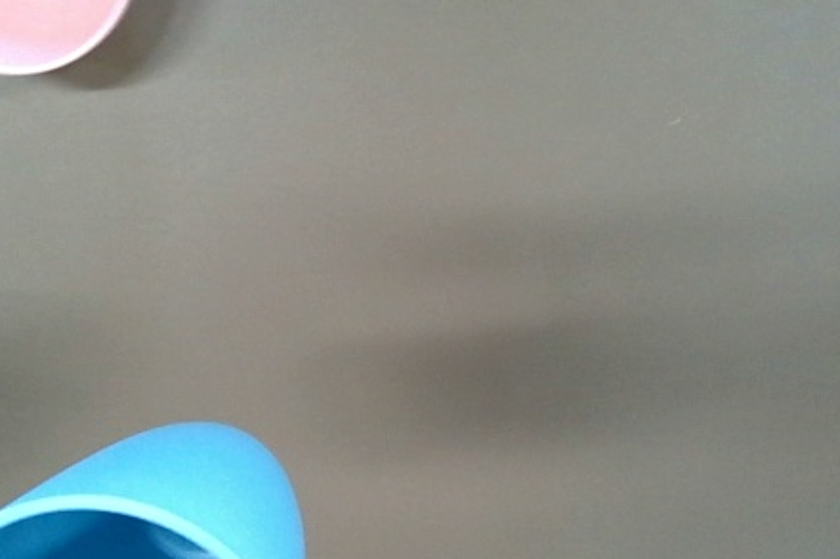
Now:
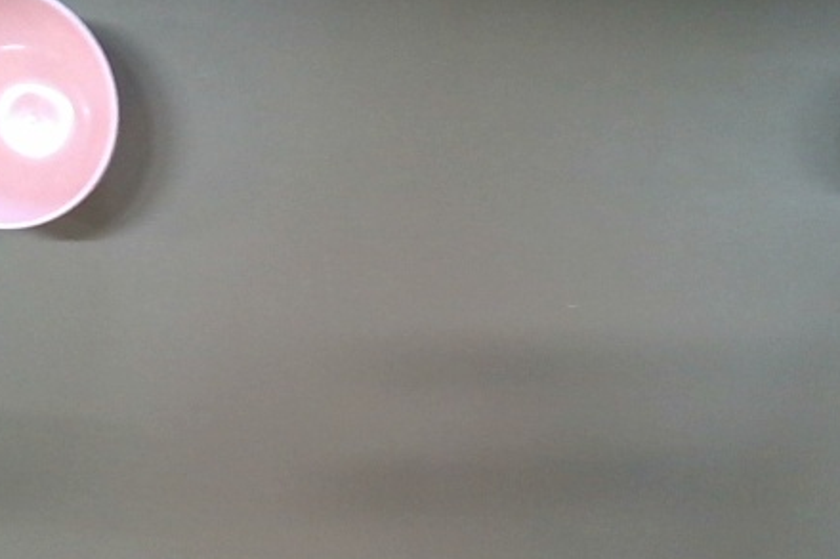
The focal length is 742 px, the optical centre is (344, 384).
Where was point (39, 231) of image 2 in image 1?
[62, 80]
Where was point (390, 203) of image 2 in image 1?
[463, 10]
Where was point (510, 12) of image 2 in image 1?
out of view
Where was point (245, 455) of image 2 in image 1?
[315, 318]
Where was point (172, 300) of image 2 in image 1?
[221, 149]
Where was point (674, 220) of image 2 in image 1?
[802, 2]
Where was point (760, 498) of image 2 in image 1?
out of view
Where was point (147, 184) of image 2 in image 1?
[180, 10]
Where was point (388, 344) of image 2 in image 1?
[467, 181]
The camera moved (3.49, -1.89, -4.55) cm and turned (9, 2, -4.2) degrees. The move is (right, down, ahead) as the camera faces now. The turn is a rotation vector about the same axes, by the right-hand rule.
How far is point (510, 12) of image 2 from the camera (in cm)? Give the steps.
In image 1: out of view, so can't triangulate
Depth by eye ≈ 47.3 cm
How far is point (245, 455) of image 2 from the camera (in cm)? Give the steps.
In image 1: (315, 318)
Lens distortion: small
Without the rotation = (315, 318) rotated by (-9, -2, 4.2) degrees = (290, 432)
Parallax in x = 290 − 245 = 45 px
Pixels from centre = 290 − 344 = -54 px
Depth = (focal length × move right − pixels from centre × move ahead) ÷ parallax = (742 × 3.49 − (-54) × (-4.55)) ÷ 45 = (2589.58 − 245.7) ÷ 45 = 2343.88 ÷ 45 = 52.1 cm
